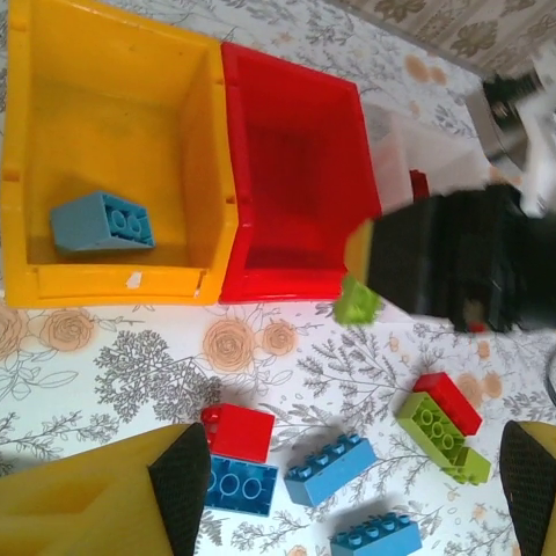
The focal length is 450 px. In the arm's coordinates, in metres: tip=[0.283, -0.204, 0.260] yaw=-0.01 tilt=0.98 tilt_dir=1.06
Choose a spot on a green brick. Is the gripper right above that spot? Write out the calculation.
Green brick: at (423, 419)
Going straight down, the gripper lands at: (127, 451)
Gap right in the picture ≈ 0.242 m
Gap up in the picture ≈ 0.025 m
Picture right, in the arm's axes = (cos(yaw), sin(yaw)) = (cos(-0.01), sin(-0.01)) = (1.000, -0.010)
Picture up, in the arm's axes = (-sin(yaw), cos(yaw)) = (0.010, 1.000)
Move = gap right × picture right + gap up × picture up = 0.242 × (1.000, -0.010) + 0.025 × (0.010, 1.000) = (0.242, 0.023) m
Target = tip + move = (0.283, -0.204) + (0.242, 0.023) = (0.525, -0.181) m
Length of the move = √(0.242² + 0.023²) = 0.243 m
Lined up (within 0.02 m)? 0.243 ≥ 0.02, so no
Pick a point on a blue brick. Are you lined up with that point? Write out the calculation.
Blue brick: at (339, 462)
Going straight down, the gripper lands at: (127, 451)
Gap right in the picture ≈ 0.140 m
Gap up in the picture ≈ -0.009 m
Picture right, in the arm's axes = (cos(yaw), sin(yaw)) = (cos(-0.01), sin(-0.01)) = (1.000, -0.010)
Picture up, in the arm's axes = (-sin(yaw), cos(yaw)) = (0.010, 1.000)
Move = gap right × picture right + gap up × picture up = 0.140 × (1.000, -0.010) + (-0.009) × (0.010, 1.000) = (0.140, -0.010) m
Target = tip + move = (0.283, -0.204) + (0.140, -0.010) = (0.423, -0.214) m
Length of the move = √(0.140² + (-0.010)²) = 0.140 m
Lined up (within 0.02 m)? 0.140 ≥ 0.02, so no
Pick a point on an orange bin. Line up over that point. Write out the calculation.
Orange bin: at (116, 93)
Going straight down, the gripper lands at: (127, 451)
Gap right in the picture ≈ -0.049 m
Gap up in the picture ≈ 0.251 m
Picture right, in the arm's axes = (cos(yaw), sin(yaw)) = (cos(-0.01), sin(-0.01)) = (1.000, -0.010)
Picture up, in the arm's axes = (-sin(yaw), cos(yaw)) = (0.010, 1.000)
Move = gap right × picture right + gap up × picture up = -0.049 × (1.000, -0.010) + 0.251 × (0.010, 1.000) = (-0.046, 0.251) m
Target = tip + move = (0.283, -0.204) + (-0.046, 0.251) = (0.237, 0.047) m
Length of the move = √((-0.046)² + 0.251²) = 0.255 m
Lined up before the move (within 0.02 m)? 0.255 ≥ 0.02, so no
